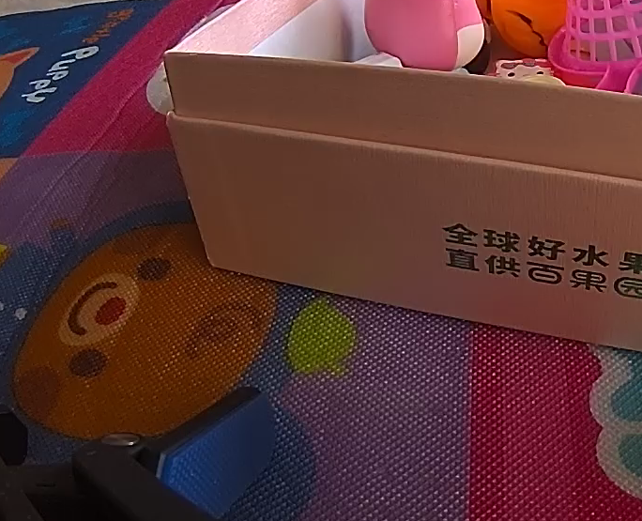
Point x=258, y=231 has a depth from the camera of 190 mm.
As far as I can tell, point x=320, y=149 is 161 mm from the camera.
The vector from point x=258, y=231 to point x=120, y=13 has a length of 306 mm.
The actual distance between point x=329, y=493 and point x=323, y=336 is close to 47 mm.
